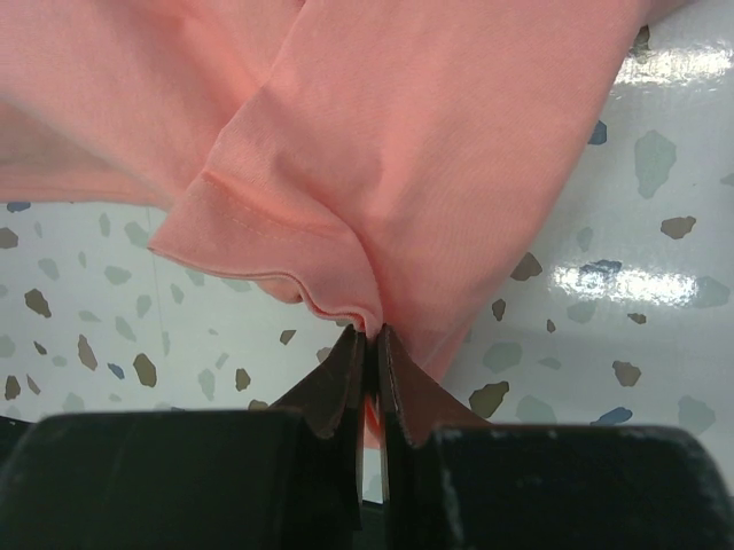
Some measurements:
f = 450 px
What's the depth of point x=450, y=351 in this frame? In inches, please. 7.0 in.
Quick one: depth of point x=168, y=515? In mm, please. 30 mm.
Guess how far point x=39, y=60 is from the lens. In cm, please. 14.4 cm.
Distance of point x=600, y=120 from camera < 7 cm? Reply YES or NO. NO.
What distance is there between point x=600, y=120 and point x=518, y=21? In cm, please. 4.4 cm.
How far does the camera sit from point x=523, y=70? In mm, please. 134 mm.
